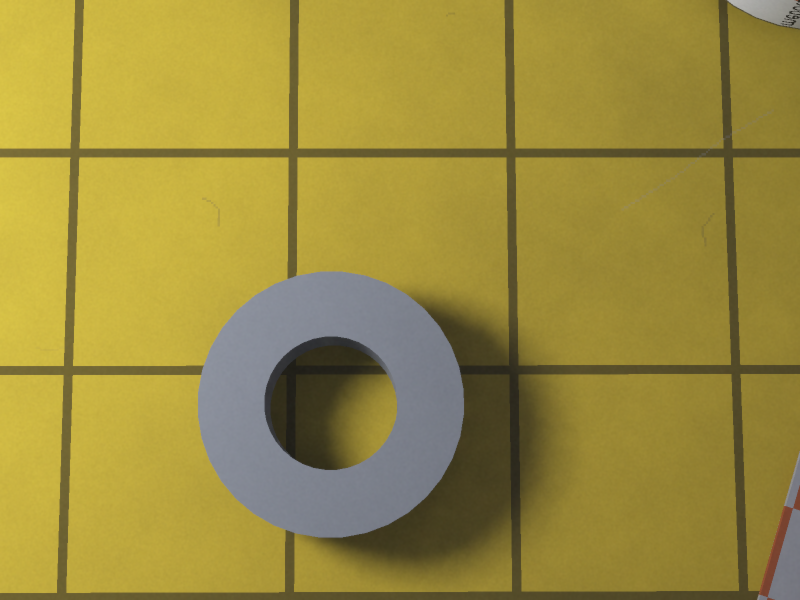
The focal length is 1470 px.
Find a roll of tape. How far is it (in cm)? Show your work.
Pixel: (298, 331)
Endpoints: (198, 404), (463, 404)
Span in the image = 463 - 198 = 265 px
Real span ≈ 6.3 cm
Depth = focal length × real span / span in the image = 1470 × 6.3 / 265 = 34.9 cm
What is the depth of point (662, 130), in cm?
38.1
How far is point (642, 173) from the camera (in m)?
0.379
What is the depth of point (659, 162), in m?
0.380
